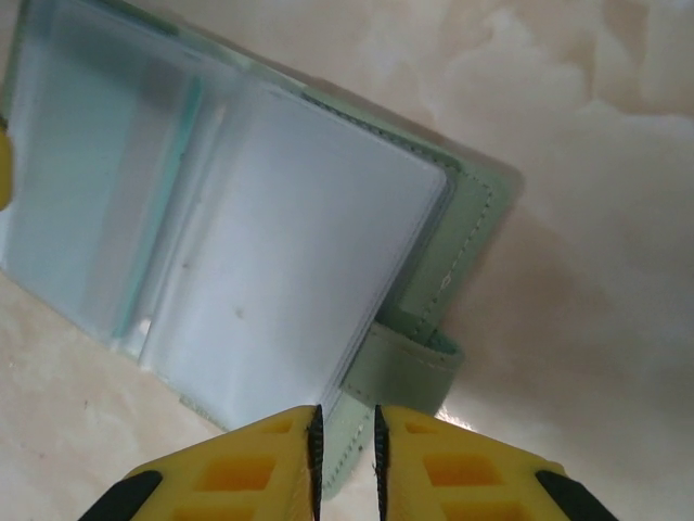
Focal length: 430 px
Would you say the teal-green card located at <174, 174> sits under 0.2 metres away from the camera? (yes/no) Yes.
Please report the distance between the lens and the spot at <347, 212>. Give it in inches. 4.6 inches.
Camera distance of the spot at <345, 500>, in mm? I'd say 131 millimetres.
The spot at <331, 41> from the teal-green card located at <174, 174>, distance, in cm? Around 5.7 centimetres.
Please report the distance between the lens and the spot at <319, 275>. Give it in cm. Close to 11.7 centimetres.
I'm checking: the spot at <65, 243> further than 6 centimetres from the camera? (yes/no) Yes.
